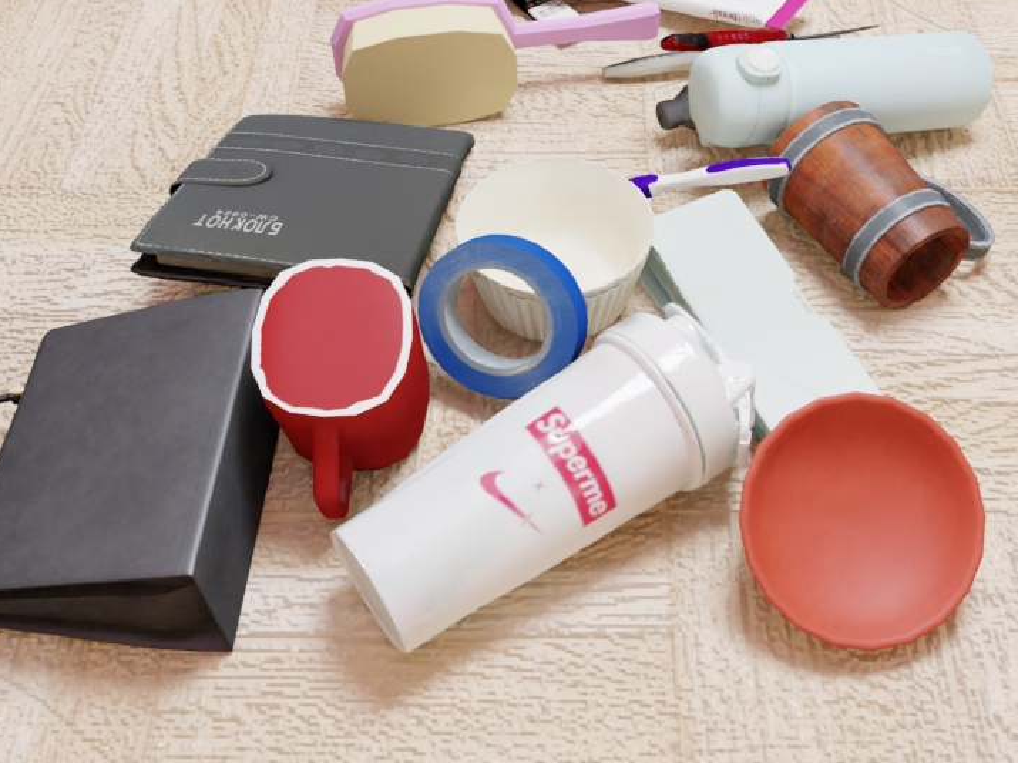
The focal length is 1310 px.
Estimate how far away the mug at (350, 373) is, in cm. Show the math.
Opposite edges: (339, 258), (339, 519)
Real span across the view ≈ 13.5 cm
Span in the image = 519 − 258 = 261 px
Distance = focal length × real span ÷ span in the image = 1310 × 13.5 ÷ 261 = 67.8 cm
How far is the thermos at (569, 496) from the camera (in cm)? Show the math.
Opposite edges: (365, 606), (735, 362)
Real span across the view ≈ 22.2 cm
Span in the image = √((735 − 365)² + (606 − 362)²) = 443 px
Distance = focal length × real span ÷ span in the image = 1310 × 22.2 ÷ 443 = 65.6 cm
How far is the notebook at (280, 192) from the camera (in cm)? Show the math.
Opposite edges: (133, 270), (472, 138)
Real span across the view ≈ 22.4 cm
Span in the image = √((472 − 133)² + (270 − 138)²) = 364 px
Distance = focal length × real span ÷ span in the image = 1310 × 22.4 ÷ 364 = 80.6 cm
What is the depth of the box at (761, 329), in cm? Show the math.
Opposite edges: (670, 209), (810, 402)
Real span across the view ≈ 13.6 cm
Span in the image = √((810 − 670)² + (402 − 209)²) = 238 px
Distance = focal length × real span ÷ span in the image = 1310 × 13.6 ÷ 238 = 74.9 cm
